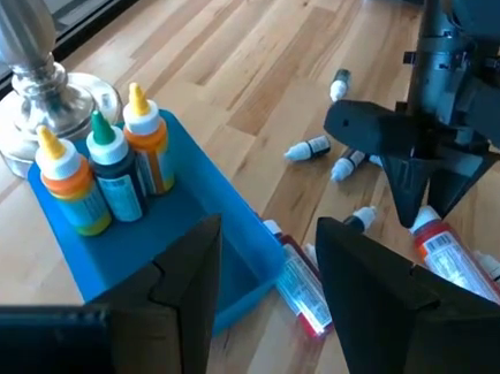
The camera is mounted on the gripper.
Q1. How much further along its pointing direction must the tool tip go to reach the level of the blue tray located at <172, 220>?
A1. ~18.8 cm

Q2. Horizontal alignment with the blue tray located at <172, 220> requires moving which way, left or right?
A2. left

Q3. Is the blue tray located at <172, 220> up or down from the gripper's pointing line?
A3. down

